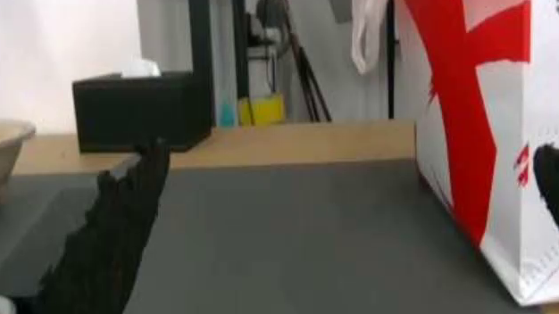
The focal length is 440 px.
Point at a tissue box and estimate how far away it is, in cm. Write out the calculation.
Pixel: (121, 112)
Edge pixels: (76, 115), (211, 110)
Span in pixels = √((211 − 76)² + (115 − 110)²) = 135 px
Physical span ≈ 22.3 cm
Distance from the camera = focal length × physical span ÷ span in pixels = 440 × 22.3 ÷ 135 = 72.7 cm
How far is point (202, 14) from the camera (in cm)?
92.4
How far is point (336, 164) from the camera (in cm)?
62.9
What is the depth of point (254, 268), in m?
0.38
